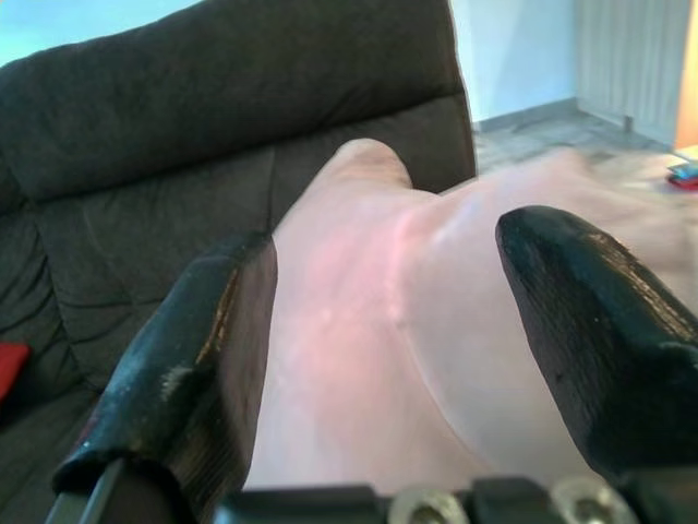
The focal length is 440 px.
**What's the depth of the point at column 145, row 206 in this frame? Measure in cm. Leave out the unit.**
67.0

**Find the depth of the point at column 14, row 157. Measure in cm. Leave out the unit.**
67.9

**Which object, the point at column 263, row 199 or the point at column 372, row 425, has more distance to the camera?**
point at column 263, row 199

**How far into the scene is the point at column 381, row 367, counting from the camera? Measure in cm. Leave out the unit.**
18.5

